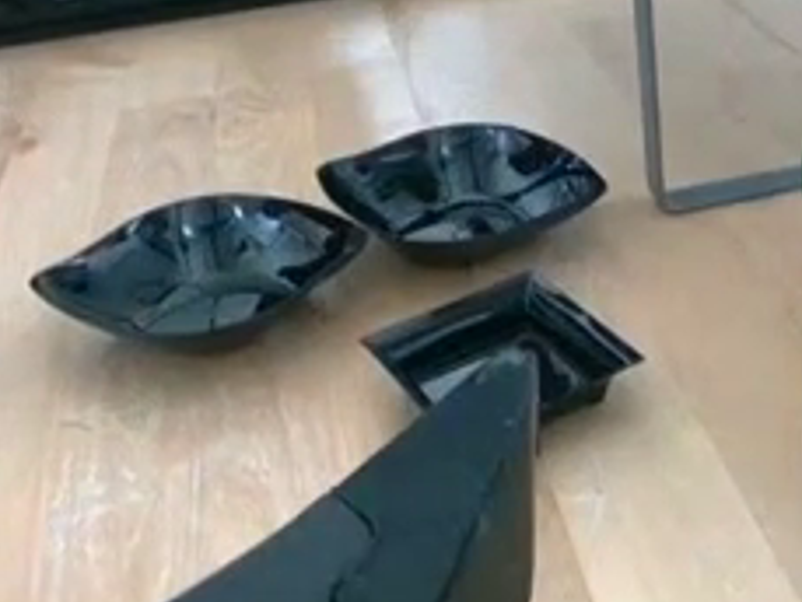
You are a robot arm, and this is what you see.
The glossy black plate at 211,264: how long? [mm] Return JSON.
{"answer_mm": 97}
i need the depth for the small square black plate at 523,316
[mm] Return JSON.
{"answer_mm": 358}
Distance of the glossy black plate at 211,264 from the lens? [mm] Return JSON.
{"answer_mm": 381}
